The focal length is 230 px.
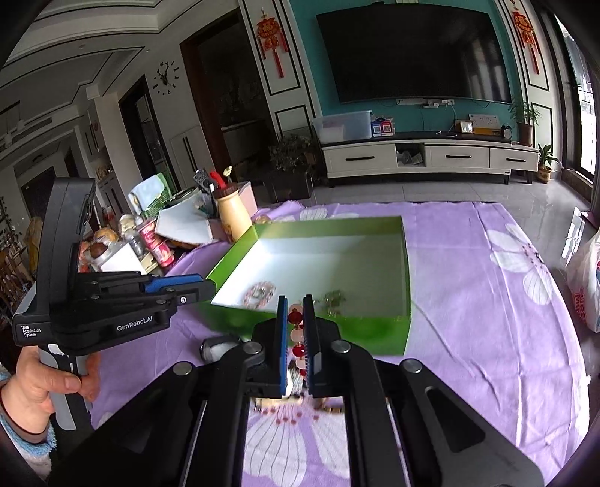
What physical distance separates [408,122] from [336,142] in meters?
0.71

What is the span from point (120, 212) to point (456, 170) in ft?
15.74

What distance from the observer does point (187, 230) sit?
0.55 m

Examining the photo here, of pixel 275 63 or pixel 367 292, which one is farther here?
pixel 275 63

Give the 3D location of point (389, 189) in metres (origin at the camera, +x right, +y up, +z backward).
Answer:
(0.741, 0.432, -1.699)

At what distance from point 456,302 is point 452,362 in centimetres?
9.4

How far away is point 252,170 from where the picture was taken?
3.38 meters

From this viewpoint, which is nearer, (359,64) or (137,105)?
(359,64)

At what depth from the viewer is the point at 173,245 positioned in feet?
1.99

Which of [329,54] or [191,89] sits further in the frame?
[191,89]

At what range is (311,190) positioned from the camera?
1.96 m

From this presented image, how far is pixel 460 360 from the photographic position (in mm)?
187

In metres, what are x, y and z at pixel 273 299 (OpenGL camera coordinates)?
(-0.037, -0.088, -0.357)

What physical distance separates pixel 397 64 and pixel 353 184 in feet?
3.95

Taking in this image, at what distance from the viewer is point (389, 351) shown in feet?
0.73

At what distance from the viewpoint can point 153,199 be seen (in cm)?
65.0

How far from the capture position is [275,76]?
1.78 metres
